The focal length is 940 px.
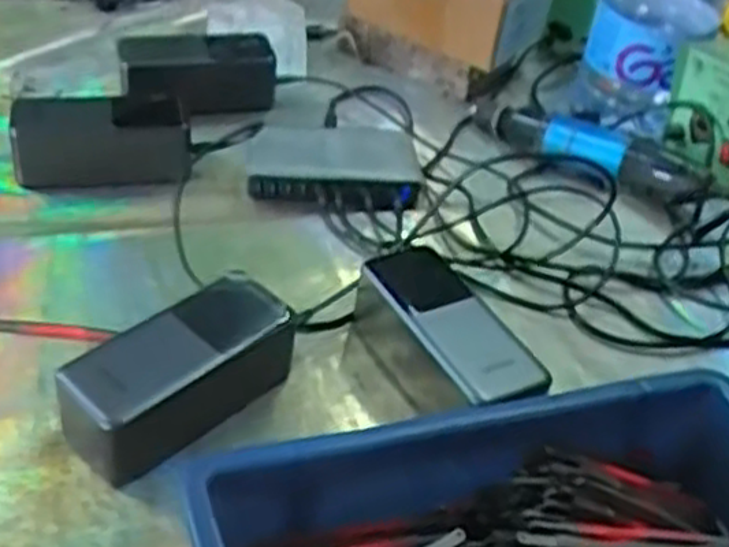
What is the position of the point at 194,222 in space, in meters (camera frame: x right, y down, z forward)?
(-0.119, -0.036, 0.655)

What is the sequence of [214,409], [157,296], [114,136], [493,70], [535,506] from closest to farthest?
1. [535,506]
2. [214,409]
3. [157,296]
4. [114,136]
5. [493,70]

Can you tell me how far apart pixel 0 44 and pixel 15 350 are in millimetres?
370

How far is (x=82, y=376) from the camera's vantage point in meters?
0.474

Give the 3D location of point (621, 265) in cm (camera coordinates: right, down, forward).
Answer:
(17.6, -0.5, 65.0)

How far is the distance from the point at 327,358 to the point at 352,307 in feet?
0.137

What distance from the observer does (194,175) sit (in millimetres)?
697

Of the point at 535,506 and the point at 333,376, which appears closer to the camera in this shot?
the point at 535,506

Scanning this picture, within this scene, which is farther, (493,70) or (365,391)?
(493,70)

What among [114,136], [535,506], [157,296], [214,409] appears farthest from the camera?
[114,136]

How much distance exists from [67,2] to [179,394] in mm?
509

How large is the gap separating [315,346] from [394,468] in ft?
0.472

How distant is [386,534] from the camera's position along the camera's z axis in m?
0.449

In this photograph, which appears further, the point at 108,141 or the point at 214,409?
the point at 108,141

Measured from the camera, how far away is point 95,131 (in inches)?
26.85

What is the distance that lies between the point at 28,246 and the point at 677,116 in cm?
51.7

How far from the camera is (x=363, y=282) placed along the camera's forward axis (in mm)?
568

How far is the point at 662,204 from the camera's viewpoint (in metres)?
0.713

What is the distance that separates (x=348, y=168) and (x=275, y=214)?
0.065 metres

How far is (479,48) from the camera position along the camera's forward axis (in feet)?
2.676

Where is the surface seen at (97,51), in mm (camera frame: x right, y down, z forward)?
(-226, -188, 785)

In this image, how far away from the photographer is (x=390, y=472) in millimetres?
439

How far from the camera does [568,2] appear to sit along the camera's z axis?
0.870 metres
